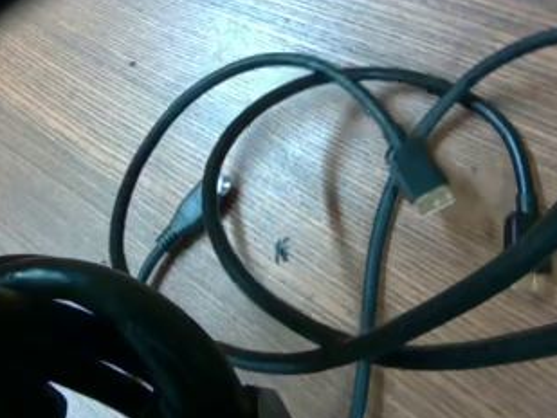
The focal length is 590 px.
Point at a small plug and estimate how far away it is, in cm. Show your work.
Position in the image: (419, 177)
Edges: (402, 147), (438, 211)
Apparent size = sqrt((438 - 402)^2 + (211 - 147)^2) = 73 px
True size ≈ 2.9 cm
Distance = focal length * true size / apparent size = 590 * 2.9 / 73 = 23.4 cm
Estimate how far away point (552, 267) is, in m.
0.21
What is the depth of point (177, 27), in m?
0.30
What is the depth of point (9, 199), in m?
0.34
